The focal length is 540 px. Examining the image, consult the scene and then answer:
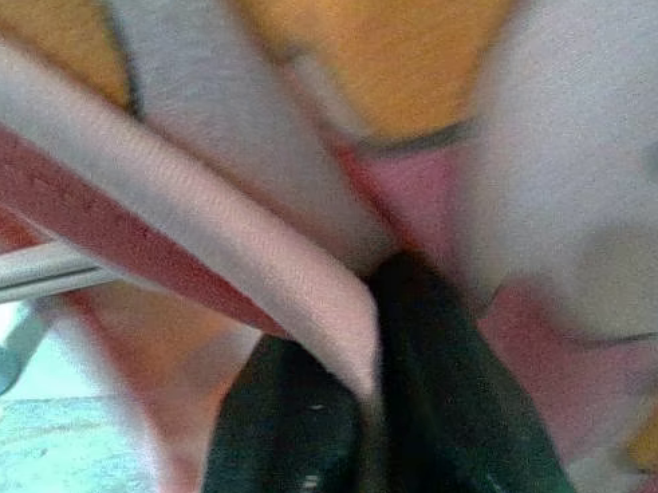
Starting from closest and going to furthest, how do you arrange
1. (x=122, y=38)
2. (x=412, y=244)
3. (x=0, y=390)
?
1. (x=122, y=38)
2. (x=412, y=244)
3. (x=0, y=390)

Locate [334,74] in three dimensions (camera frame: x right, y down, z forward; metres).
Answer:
(0.001, -0.021, 0.067)

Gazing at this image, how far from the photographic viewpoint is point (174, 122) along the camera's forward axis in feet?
0.200

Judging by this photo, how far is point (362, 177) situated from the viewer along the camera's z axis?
0.074m

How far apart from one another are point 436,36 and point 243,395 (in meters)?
0.047

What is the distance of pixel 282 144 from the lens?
0.068 m

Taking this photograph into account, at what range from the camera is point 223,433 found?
0.192 feet

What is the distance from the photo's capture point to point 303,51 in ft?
0.208

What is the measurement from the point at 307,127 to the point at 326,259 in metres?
0.017

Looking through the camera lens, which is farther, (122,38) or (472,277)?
(472,277)

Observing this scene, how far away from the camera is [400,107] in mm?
70

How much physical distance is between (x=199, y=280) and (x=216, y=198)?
0.035 ft

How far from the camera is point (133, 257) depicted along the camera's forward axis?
0.207ft

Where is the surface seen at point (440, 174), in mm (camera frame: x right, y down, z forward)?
(16, -10, 76)

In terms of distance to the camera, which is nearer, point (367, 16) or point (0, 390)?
point (367, 16)

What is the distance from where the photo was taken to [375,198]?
0.076 metres

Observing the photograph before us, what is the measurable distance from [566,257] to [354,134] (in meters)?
0.039

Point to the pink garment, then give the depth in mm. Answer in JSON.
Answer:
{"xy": [288, 286], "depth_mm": 63}
